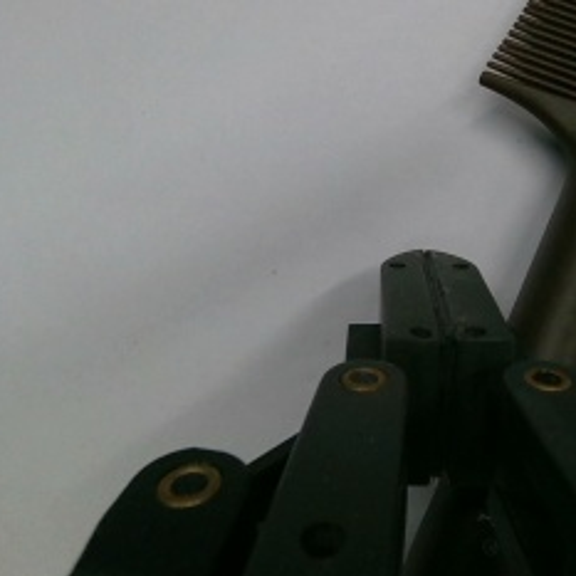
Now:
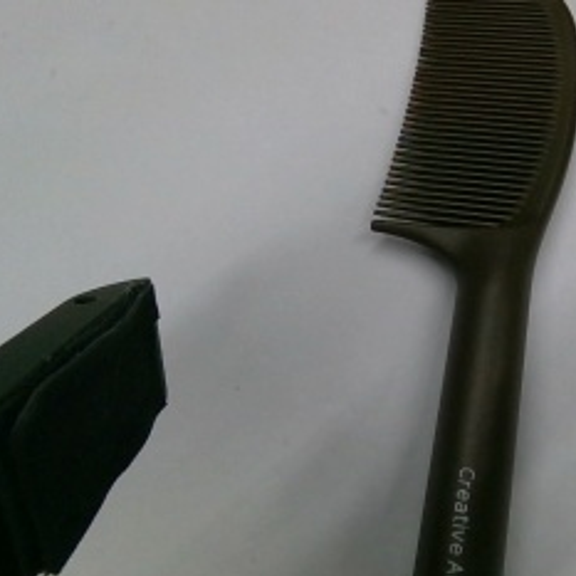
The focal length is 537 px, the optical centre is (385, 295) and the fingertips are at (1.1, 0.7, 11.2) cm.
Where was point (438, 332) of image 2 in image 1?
[534, 222]
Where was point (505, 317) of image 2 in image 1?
out of view
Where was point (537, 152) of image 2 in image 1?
out of view
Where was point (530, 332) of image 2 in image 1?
out of view
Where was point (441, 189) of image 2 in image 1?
out of view
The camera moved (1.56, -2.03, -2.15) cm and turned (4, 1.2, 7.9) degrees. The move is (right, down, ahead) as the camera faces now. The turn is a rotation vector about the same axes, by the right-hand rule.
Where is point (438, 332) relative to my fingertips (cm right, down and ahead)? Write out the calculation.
Match in image 1: (534, 222)
Lens distortion: small
Corrected for the turn = (534, 222) rotated by (-4, -1.2, -7.9) degrees = (512, 241)
Shift in y = 241 − 332 = -91 px
Pixels from centre = 241 − 295 = -54 px
Depth = (focal length × move down − pixels from centre × move ahead) / shift = (537 × (-2.03) − (-54) × (-2.15)) / (-91) = (-1090.11 − 116.1) / (-91) = -1206.21 / (-91) = 13.3 cm
Right of the camera = (x − centre x) × depth / focal length = (438 − 385) × 13.3 / 537 = 1.3 cm
Down from the camera = (y − centre y) × depth / focal length = (332 − 295) × 13.3 / 537 = 0.9 cm
From the fingertips = (right, down, depth) − fingertips = (1.3, 0.9, 13.3) − (1.1, 0.7, 11.2) = (0.2, 0.2, 2.1) cm
If I closed now, would that point be between the fingertips? no
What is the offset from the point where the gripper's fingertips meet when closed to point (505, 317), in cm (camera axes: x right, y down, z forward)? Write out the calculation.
Match in image 1: out of view, so can't triangulate
Depth by eye ≈ 12.9 cm
Right of the camera = (x − centre x) × depth / focal length = (505 − 385) × 12.9 / 537 = 2.9 cm
Down from the camera = (y − centre y) × depth / focal length = (317 − 295) × 12.9 / 537 = 0.5 cm
From the fingertips = (right, down, depth) − fingertips = (2.9, 0.5, 12.9) − (1.1, 0.7, 11.2) = (1.8, -0.2, 1.7) cm
If I closed now, would that point be between the fingertips? no
